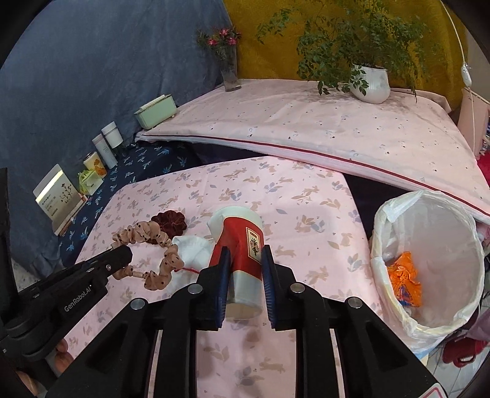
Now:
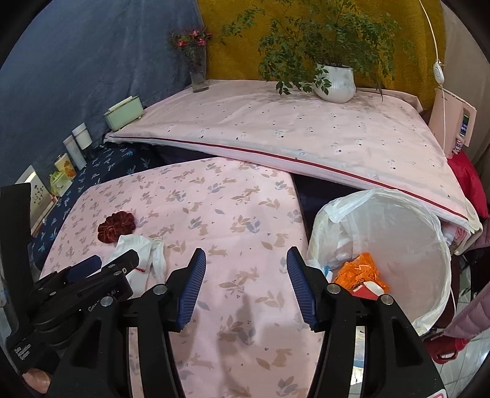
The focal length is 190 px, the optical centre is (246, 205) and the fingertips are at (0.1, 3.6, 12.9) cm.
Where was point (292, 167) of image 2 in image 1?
[346, 167]
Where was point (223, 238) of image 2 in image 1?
[288, 238]
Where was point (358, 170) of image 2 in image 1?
[406, 172]
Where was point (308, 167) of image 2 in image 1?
[362, 168]
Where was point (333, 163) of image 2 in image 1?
[385, 165]
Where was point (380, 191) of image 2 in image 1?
[426, 193]
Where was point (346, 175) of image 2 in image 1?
[396, 176]
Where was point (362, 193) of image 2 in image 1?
[411, 194]
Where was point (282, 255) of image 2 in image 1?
[349, 254]
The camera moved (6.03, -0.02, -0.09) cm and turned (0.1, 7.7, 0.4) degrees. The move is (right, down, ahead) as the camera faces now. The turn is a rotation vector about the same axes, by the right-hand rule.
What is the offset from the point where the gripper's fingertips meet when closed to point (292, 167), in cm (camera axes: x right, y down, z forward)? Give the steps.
In image 1: (346, 167)
Lens distortion: too large to triangulate
Depth ~ 34.6 cm
Right of the camera ~ 8.7 cm
Down from the camera ~ -7.3 cm
Offset = (right, down, depth) - fingertips = (8.7, -7.3, 34.6) - (0.1, 3.6, 12.9) = (8.6, -10.9, 21.7) cm
Between the fingers? no
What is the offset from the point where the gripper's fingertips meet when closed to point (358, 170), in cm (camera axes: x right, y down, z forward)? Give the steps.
In image 1: (406, 172)
Lens distortion: too large to triangulate
Depth ~ 28.7 cm
Right of the camera ~ 19.6 cm
Down from the camera ~ -6.1 cm
Offset = (right, down, depth) - fingertips = (19.6, -6.1, 28.7) - (0.1, 3.6, 12.9) = (19.5, -9.7, 15.8) cm
Between the fingers? no
